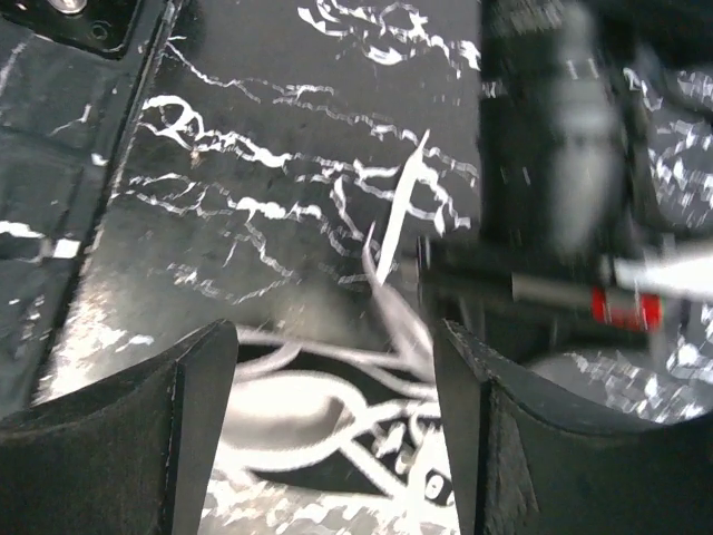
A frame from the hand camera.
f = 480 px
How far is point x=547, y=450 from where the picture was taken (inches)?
It's about 2.4 inches away.
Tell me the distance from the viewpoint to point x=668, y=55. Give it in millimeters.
137 millimeters from the camera.
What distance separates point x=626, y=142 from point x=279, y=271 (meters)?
Looks like 0.201 meters.
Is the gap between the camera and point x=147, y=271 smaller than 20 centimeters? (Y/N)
N
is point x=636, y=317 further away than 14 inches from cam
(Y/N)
N
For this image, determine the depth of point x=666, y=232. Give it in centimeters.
Approximately 16.3 centimeters.
